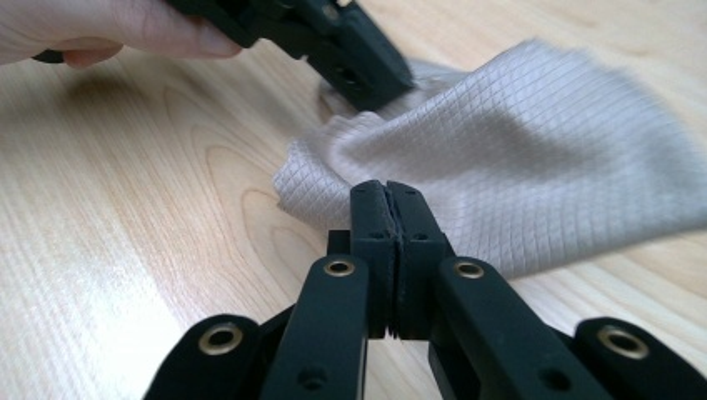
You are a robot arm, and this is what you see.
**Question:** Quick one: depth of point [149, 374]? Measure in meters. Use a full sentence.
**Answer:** The camera is separated from point [149, 374] by 0.117 m.

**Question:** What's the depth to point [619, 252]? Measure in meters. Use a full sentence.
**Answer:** The z-distance from the camera to point [619, 252] is 0.145 m.

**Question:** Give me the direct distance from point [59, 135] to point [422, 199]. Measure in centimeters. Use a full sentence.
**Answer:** The distance of point [59, 135] from point [422, 199] is about 16.7 cm.

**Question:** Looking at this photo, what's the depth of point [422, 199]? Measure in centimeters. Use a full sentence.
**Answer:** Point [422, 199] appears at a camera distance of 9.6 cm.

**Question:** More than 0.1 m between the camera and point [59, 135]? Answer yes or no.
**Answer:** yes

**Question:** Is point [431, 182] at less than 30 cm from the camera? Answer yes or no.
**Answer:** yes

